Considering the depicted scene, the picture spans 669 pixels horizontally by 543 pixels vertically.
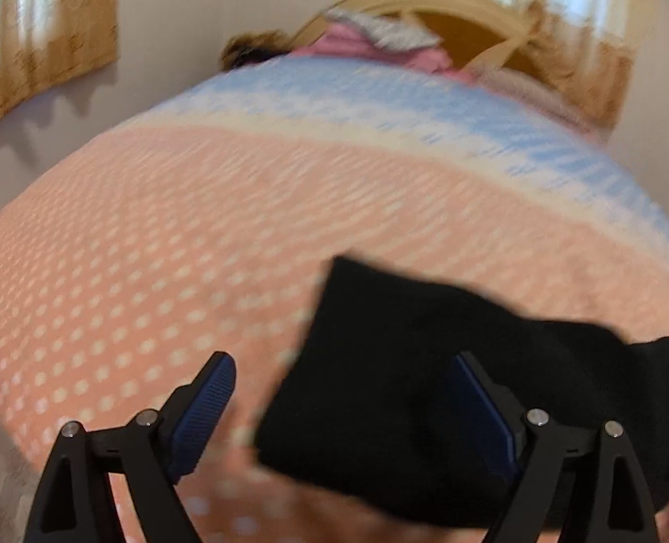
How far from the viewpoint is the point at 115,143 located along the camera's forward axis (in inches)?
13.88

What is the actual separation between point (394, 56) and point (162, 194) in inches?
45.67

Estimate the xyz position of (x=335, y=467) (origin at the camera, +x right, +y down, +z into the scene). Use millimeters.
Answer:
(0, 86, 112)

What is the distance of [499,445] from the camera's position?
0.211 ft

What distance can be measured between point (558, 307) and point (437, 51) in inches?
52.03

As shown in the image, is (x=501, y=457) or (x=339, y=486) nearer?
(x=501, y=457)

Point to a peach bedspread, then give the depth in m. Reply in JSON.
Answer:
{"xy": [152, 257], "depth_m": 0.194}

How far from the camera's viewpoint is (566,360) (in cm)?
15.3

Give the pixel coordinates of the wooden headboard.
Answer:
[472, 25]

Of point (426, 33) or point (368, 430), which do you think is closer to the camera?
point (368, 430)

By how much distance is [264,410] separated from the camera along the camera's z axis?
0.132 meters

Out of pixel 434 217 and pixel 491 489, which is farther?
pixel 434 217

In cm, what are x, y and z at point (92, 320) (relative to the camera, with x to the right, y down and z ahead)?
(-16.3, 3.3, 15.2)

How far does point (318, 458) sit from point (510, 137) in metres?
0.671

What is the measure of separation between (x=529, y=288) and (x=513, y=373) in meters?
0.107

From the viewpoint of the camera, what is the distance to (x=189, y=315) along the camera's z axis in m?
0.167

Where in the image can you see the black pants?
(448, 381)

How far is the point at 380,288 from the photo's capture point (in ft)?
0.603

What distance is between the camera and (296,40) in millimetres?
1361

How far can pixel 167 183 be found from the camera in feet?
0.867
